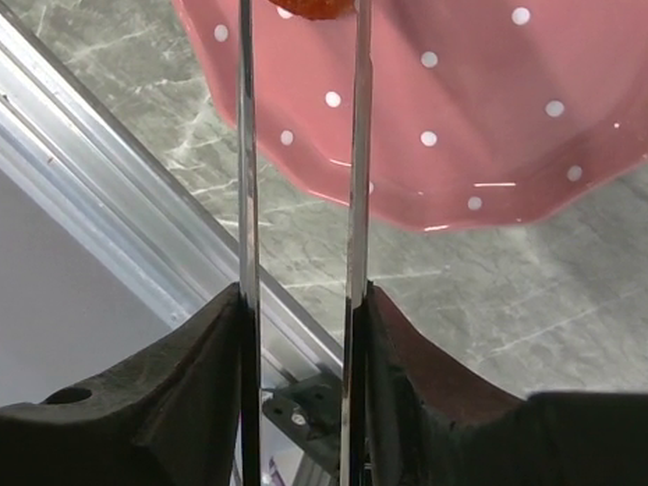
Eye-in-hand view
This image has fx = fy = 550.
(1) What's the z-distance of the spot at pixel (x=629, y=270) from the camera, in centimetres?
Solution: 25 centimetres
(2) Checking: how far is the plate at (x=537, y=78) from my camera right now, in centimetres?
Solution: 20 centimetres
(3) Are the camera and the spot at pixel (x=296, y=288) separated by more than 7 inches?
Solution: Yes
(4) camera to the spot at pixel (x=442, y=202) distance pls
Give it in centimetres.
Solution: 24 centimetres
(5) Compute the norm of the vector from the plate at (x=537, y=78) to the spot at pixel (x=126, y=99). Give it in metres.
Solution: 0.19 metres
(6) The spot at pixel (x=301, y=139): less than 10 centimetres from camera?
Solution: No
